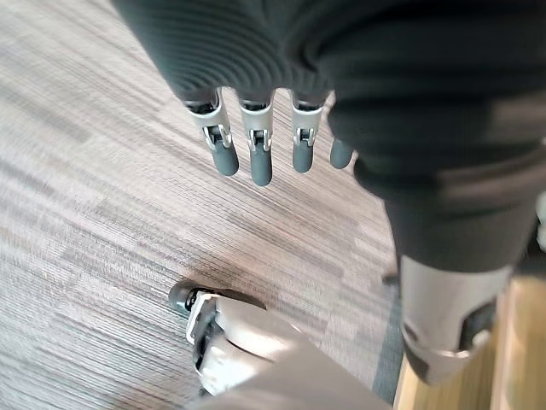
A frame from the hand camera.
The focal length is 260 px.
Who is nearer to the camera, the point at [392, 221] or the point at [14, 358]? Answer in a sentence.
The point at [392, 221] sits closer.

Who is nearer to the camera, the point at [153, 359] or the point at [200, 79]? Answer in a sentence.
The point at [200, 79] sits closer.

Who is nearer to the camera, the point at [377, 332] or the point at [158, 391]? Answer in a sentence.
The point at [158, 391] sits closer.

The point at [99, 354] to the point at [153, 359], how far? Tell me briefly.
About 8.7 centimetres, straight-line.

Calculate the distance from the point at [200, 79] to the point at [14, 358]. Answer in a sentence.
The distance is about 58.1 centimetres.

